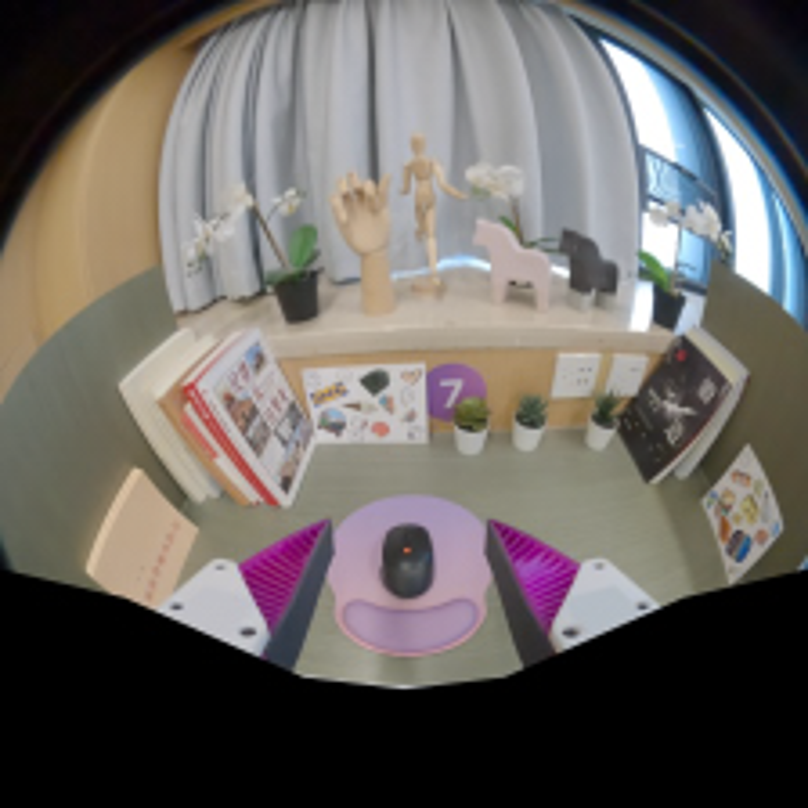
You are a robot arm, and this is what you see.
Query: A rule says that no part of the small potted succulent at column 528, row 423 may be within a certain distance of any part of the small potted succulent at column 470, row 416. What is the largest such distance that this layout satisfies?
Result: Roughly 5 cm.
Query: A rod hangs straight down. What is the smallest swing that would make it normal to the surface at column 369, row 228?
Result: Roughly 82°.
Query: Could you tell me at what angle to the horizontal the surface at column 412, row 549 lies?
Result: Roughly 12°.
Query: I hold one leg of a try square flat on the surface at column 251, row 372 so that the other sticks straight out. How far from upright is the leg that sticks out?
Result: Roughly 77°.
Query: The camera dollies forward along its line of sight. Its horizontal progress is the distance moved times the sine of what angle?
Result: Roughly 53°.
